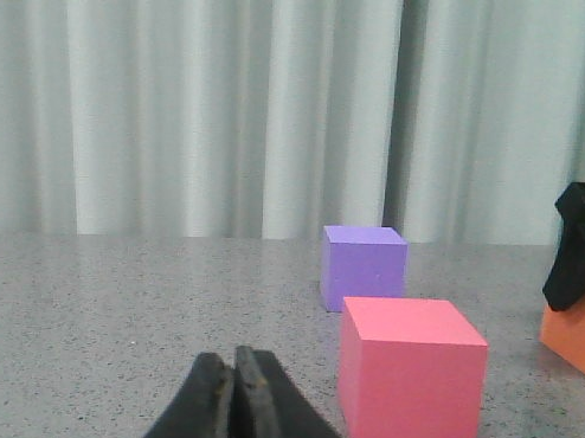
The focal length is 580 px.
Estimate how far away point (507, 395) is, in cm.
35.2
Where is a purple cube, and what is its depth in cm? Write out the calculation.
Position in the image: (364, 259)
Edge pixels: (322, 268), (404, 268)
Size in pixels = 404 - 322 = 82 px
True size ≈ 6.5 cm
Depth = focal length × true size / size in pixels = 580 × 6.5 / 82 = 46.0 cm
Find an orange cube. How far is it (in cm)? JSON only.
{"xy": [577, 332], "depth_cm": 39.1}
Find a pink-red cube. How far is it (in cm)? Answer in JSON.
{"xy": [411, 355], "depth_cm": 28.0}
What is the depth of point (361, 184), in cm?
70.5
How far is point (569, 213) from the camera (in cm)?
36.2
